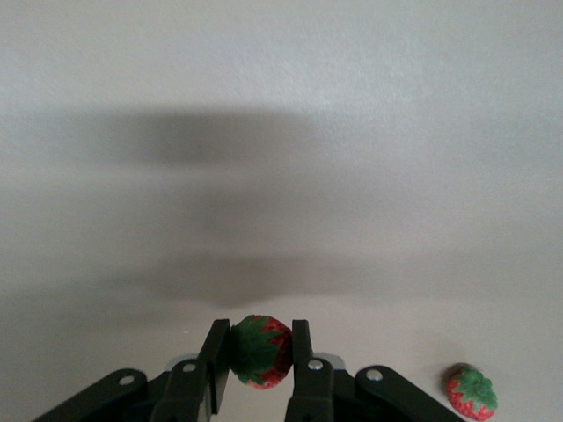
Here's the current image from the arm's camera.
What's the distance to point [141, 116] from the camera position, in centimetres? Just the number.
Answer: 20.2
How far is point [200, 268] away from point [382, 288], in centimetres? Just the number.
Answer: 12.6
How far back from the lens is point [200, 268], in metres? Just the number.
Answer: 0.230
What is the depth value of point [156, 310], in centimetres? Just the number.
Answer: 23.7
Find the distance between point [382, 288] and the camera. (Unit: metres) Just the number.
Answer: 0.237
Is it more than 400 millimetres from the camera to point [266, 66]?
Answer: Nope
